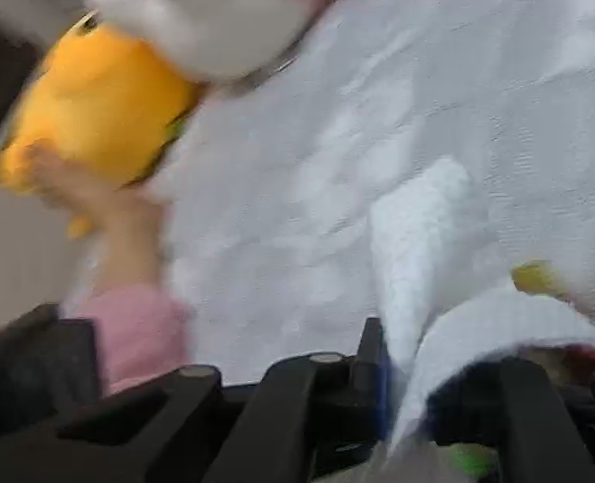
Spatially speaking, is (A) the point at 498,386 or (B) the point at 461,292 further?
(B) the point at 461,292

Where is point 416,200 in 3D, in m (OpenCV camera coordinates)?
(0.029, -0.010, 0.144)

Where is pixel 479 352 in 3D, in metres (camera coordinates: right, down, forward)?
(0.033, 0.021, 0.103)

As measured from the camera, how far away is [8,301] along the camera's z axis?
5.711 ft

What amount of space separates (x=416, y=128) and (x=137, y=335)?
28.4 centimetres

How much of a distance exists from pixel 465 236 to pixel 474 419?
56 millimetres

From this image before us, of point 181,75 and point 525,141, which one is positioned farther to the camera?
point 181,75

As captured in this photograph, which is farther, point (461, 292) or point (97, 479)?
point (461, 292)

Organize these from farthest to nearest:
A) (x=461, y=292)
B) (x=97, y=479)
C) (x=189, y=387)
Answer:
(x=461, y=292) → (x=189, y=387) → (x=97, y=479)

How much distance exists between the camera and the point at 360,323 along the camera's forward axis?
33.3cm

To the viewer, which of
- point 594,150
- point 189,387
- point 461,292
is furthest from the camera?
point 594,150

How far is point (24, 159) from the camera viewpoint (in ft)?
2.46

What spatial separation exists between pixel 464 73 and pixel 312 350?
0.20 meters

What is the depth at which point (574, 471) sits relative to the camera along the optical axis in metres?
0.06

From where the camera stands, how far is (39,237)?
177.9 cm

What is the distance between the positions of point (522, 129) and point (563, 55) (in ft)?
0.16

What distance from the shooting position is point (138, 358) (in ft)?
1.50

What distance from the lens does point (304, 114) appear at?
508 millimetres

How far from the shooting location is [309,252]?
1.331 feet

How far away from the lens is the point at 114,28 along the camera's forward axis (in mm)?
624

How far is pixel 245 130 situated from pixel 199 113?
18.6 centimetres

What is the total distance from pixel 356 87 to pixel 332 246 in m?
0.14

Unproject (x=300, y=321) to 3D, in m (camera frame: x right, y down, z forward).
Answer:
(0.001, 0.052, 0.380)
